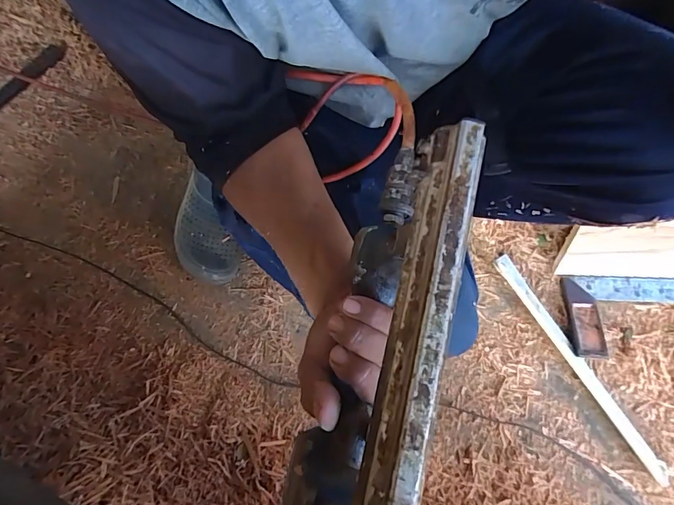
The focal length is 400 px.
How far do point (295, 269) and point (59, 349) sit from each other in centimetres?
44.0

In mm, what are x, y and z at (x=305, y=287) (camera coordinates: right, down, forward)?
(-28, 29, 331)

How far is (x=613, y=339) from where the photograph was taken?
0.656 m

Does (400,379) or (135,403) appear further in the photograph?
(135,403)

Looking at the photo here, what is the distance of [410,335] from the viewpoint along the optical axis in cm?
16.6

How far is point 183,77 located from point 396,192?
0.552 ft

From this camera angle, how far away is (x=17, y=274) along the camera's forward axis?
22.97 inches

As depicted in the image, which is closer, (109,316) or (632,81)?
(632,81)

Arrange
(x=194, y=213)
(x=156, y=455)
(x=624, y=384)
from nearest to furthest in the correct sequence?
(x=156, y=455), (x=194, y=213), (x=624, y=384)

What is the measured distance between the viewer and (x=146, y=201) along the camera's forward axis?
25.36 inches

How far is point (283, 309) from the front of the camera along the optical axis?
2.017ft

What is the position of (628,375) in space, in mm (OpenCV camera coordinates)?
(421, 180, 641)

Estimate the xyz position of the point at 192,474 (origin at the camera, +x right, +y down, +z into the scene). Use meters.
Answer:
(-0.187, 0.285, 0.499)

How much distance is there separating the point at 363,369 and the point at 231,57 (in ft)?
0.731

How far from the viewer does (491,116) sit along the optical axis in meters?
0.377

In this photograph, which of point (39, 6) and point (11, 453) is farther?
point (39, 6)

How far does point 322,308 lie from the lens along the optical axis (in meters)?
0.315

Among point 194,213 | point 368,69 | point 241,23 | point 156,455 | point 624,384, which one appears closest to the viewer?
point 241,23

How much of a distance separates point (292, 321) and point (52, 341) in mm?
352

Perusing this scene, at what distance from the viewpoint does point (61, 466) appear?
41.0 centimetres

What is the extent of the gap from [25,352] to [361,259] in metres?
0.530

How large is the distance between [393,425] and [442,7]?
28.3cm

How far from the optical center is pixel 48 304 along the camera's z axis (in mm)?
582
